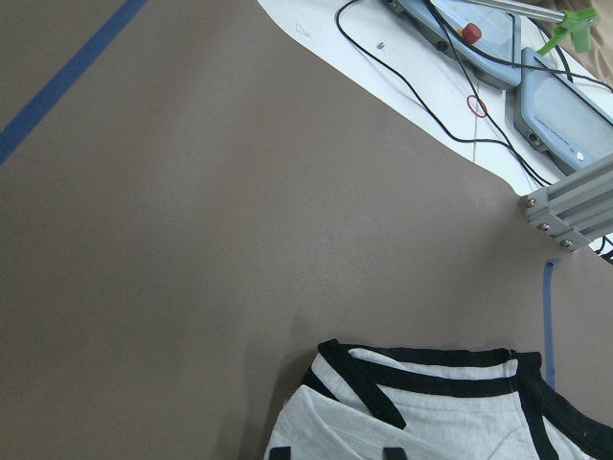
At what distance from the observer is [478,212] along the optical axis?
1.280 ft

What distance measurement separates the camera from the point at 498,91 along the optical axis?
743 millimetres

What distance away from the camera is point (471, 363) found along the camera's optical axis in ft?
1.025

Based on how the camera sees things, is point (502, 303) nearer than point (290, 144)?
No

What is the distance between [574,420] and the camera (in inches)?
13.54

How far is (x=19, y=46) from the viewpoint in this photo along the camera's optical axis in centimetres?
24.2

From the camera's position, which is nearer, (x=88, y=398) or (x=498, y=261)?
(x=88, y=398)

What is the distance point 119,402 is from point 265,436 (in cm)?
7.3

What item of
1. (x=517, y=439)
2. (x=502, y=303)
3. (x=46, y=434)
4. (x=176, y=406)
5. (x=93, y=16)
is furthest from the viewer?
(x=502, y=303)

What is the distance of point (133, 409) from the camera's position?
0.655 feet

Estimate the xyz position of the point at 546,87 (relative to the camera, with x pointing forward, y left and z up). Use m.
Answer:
(0.779, -0.420, 0.254)

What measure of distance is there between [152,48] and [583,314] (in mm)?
424

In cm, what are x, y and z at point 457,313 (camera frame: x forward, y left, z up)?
(32.9, -11.1, -6.0)

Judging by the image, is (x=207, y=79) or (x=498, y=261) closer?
(x=207, y=79)

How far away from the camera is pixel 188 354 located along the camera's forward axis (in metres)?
0.221

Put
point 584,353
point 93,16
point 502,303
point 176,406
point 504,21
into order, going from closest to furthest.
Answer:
1. point 176,406
2. point 93,16
3. point 502,303
4. point 584,353
5. point 504,21

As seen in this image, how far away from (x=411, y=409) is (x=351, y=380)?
5.7 cm

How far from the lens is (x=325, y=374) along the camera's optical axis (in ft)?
0.790

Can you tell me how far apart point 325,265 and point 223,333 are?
0.269ft

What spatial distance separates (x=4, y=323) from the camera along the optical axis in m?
0.188

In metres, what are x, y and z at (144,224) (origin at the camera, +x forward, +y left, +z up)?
(0.237, 0.086, 0.004)

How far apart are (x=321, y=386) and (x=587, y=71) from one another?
43.51 inches

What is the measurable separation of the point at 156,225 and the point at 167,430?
103mm
